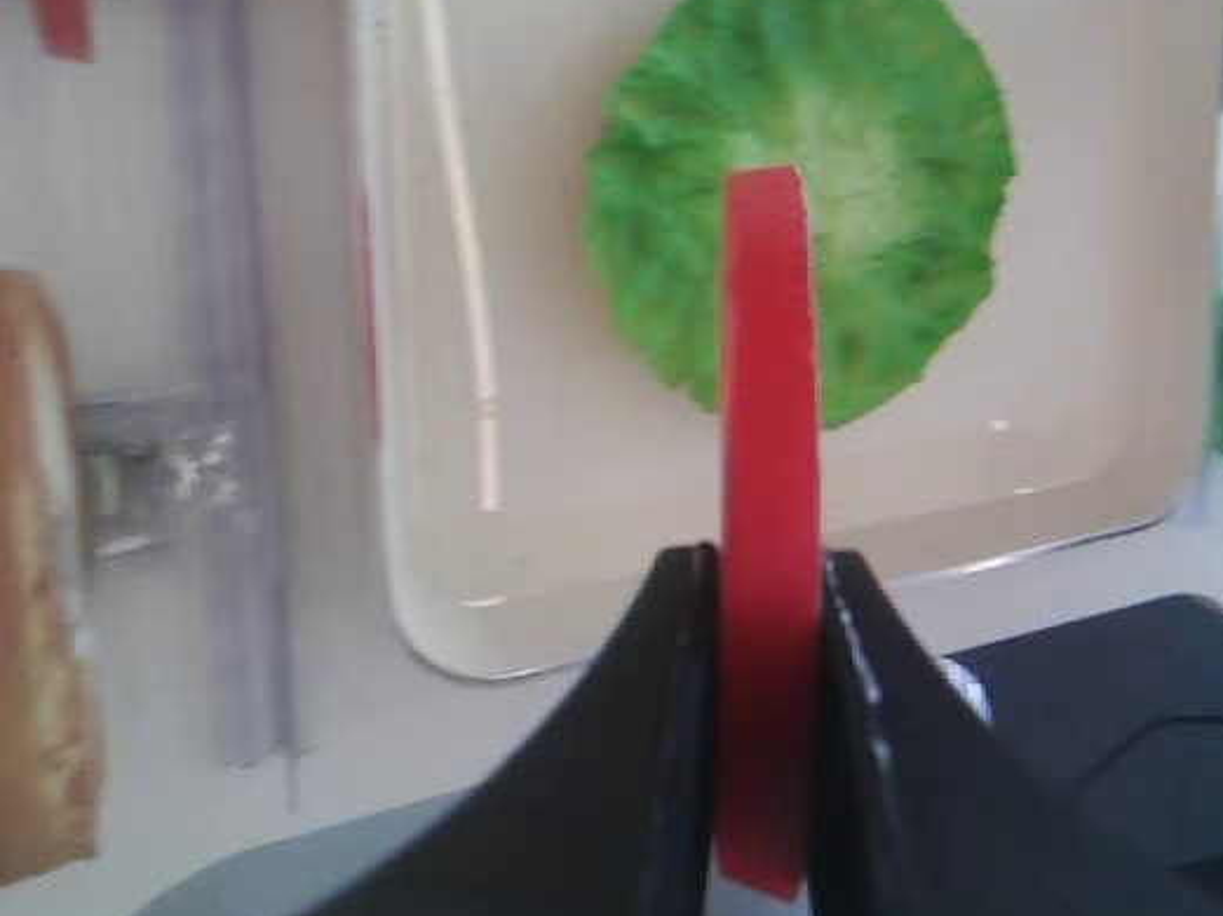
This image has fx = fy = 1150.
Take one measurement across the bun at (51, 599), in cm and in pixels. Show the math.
Real size ≈ 8.8 cm
Edges: (51, 308), (51, 867)
Size in the image = 867 - 308 = 559 px
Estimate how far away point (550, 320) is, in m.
0.282
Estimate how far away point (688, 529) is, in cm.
30.6
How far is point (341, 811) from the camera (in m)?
0.271
